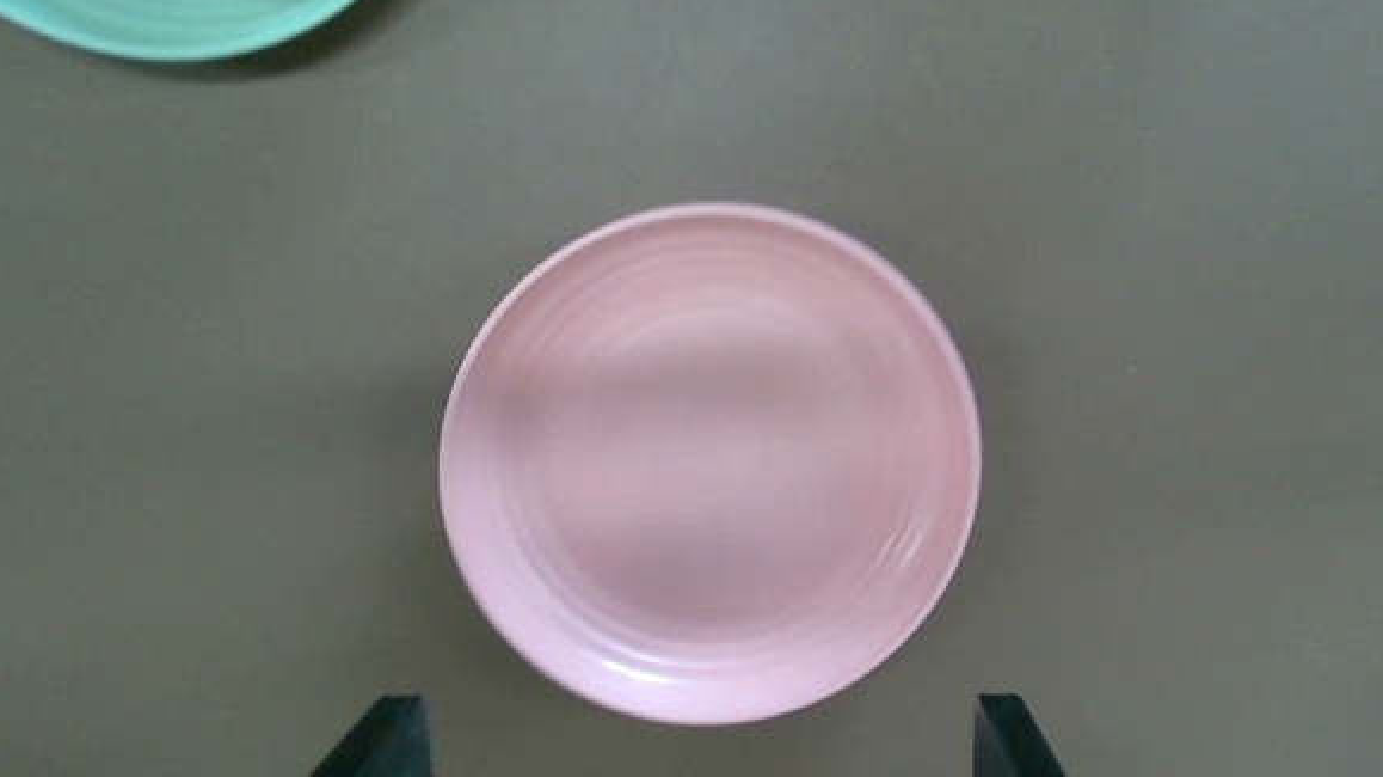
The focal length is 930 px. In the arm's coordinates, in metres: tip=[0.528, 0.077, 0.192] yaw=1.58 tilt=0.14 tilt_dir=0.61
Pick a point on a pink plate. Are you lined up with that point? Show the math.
Pink plate: pixel (710, 462)
Where the gripper would land: (693, 422)
Error right in the image ≈ 0.007 m
Error up in the image ≈ -0.016 m
Image right, in the arm's axes = (cos(yaw), sin(yaw)) = (cos(1.58), sin(1.58)) = (-0.009, 1.000)
Image up, in the arm's axes = (-sin(yaw), cos(yaw)) = (-1.000, -0.009)
Move = error right × image right + error up × image up = 0.007 × (-0.009, 1.000) + (-0.016) × (-1.000, -0.009) = (0.016, 0.007) m
Goal = tip + move = (0.528, 0.077) + (0.016, 0.007) = (0.544, 0.084) m
Distance to move = √(0.016² + 0.007²) = 0.017 m
Lined up (within 0.02 m)? 0.017 < 0.02, so yes
